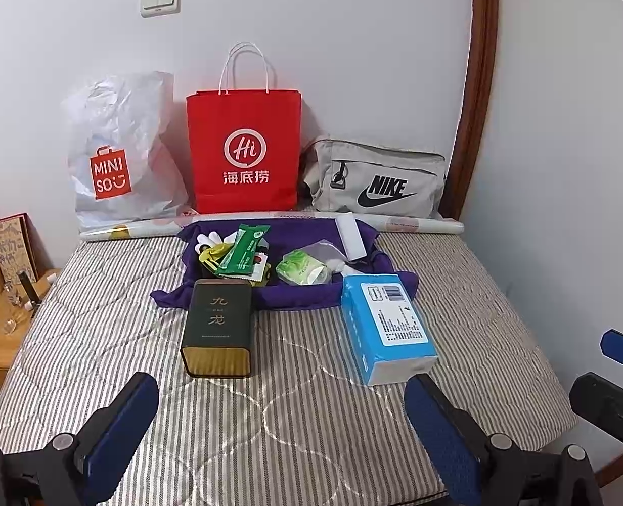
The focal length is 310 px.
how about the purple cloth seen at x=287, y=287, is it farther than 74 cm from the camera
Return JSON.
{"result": false}
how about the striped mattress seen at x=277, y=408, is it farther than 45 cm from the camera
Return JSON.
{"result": false}
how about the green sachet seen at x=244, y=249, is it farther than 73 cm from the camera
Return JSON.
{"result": false}
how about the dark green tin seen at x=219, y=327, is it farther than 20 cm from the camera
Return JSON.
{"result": true}
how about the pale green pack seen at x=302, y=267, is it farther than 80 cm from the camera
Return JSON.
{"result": false}
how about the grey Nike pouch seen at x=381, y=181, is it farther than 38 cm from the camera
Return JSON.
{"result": true}
